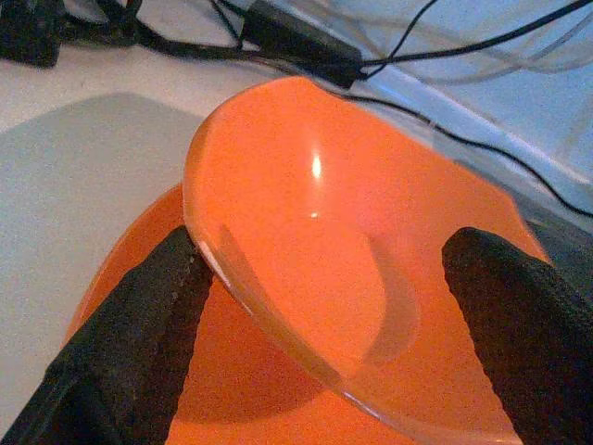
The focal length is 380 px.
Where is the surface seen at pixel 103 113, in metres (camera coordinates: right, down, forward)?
(-0.118, -0.070, 0.231)

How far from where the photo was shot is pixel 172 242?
0.09 m

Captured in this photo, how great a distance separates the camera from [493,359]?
8.1cm

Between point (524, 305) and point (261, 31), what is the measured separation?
0.38 metres

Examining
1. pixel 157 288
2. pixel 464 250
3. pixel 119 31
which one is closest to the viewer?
pixel 157 288

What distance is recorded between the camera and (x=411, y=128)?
42.1 centimetres

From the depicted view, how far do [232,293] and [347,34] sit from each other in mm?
399

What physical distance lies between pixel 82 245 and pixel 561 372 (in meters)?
0.17

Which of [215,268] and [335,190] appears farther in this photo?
[335,190]

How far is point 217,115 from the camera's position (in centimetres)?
13.4

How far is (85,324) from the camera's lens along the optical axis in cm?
6.3

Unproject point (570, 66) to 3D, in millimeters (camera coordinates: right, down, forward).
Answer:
(284, -167, 384)

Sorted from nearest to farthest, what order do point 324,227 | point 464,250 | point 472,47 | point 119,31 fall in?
1. point 464,250
2. point 324,227
3. point 119,31
4. point 472,47

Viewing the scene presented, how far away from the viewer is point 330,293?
169 millimetres

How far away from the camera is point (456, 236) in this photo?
10.0 cm

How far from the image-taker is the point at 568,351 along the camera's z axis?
6.2cm

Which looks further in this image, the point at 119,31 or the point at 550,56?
the point at 550,56

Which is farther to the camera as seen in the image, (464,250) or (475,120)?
(475,120)

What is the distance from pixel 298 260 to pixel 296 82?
3.29 inches

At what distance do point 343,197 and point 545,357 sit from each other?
0.14 m

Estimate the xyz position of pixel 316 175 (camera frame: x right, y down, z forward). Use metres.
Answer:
(0.011, -0.027, 0.197)

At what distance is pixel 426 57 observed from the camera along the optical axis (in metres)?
0.39

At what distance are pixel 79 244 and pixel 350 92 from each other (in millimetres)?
326
